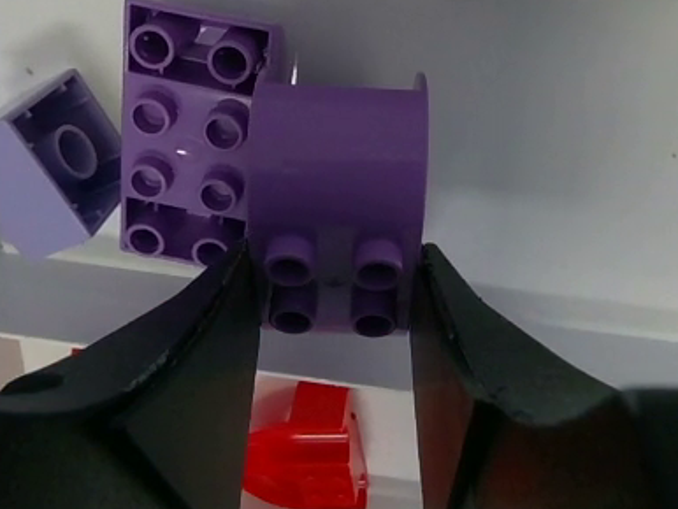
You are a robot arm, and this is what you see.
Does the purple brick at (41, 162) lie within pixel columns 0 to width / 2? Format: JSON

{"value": "yes"}

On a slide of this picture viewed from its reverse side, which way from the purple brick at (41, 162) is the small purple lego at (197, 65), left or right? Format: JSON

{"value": "left"}

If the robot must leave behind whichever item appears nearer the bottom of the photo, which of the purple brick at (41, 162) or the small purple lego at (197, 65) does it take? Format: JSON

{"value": "the small purple lego"}

